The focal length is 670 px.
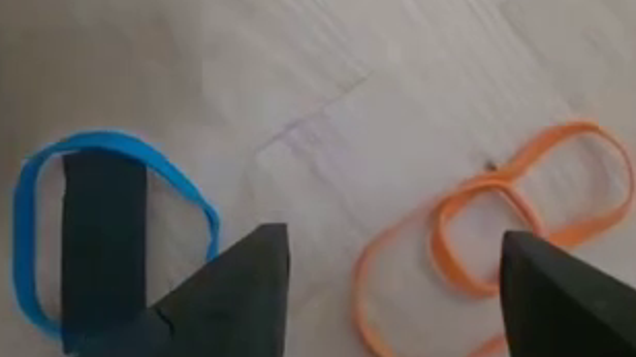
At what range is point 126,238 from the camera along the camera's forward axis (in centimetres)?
18.0

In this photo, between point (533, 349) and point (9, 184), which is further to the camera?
point (9, 184)

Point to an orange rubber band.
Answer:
(488, 248)

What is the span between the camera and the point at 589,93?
21.4 centimetres

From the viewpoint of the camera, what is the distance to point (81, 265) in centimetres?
17.8

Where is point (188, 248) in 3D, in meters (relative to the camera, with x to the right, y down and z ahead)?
(-0.037, 0.020, 0.194)

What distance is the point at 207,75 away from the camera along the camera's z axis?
20.1cm

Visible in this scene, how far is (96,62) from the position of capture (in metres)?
0.20

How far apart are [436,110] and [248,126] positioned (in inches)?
2.30

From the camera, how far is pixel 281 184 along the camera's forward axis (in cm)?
19.9

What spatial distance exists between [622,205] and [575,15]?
64 millimetres

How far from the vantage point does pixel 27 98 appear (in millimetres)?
194

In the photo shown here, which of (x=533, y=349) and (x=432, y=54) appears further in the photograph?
(x=432, y=54)

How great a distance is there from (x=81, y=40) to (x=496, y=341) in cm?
15.2

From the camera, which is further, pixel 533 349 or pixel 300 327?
pixel 300 327

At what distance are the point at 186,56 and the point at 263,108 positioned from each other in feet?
0.09

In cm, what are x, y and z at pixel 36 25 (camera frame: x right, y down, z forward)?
(-8.3, -4.5, 19.8)

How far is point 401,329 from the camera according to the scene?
19.7cm
